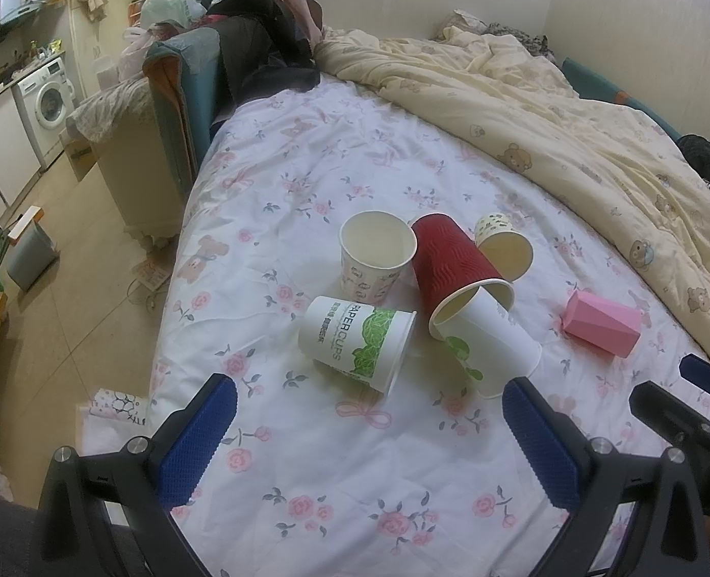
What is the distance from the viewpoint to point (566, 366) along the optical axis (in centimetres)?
28.7

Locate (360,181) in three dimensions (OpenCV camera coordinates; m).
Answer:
(0.007, -0.156, 0.441)

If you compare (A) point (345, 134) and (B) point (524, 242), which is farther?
(A) point (345, 134)

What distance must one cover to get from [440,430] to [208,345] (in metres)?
0.217

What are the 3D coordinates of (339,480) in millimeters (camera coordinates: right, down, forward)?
(-13, 148, 210)

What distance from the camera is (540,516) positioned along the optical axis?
18.2 centimetres

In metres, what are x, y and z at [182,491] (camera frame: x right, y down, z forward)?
(-0.049, 0.056, 0.064)

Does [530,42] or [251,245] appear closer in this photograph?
[251,245]

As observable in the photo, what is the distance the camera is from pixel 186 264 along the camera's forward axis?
310 millimetres

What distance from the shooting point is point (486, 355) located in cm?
22.9

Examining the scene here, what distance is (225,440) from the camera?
212 mm

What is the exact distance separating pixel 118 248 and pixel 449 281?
3.919 ft

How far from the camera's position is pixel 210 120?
0.463 m

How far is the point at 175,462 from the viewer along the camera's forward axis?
64mm

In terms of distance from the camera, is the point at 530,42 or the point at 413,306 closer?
the point at 413,306

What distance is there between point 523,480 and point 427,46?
1374 mm

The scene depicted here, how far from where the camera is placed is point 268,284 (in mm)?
308

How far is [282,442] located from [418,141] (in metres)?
0.537

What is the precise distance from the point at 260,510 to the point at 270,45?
1.132 meters

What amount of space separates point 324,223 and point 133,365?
73.3cm

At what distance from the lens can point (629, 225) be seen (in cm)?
36.8

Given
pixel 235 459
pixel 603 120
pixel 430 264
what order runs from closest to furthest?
pixel 235 459 → pixel 430 264 → pixel 603 120

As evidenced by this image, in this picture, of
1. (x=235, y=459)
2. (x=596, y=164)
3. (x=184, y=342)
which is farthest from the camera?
(x=596, y=164)
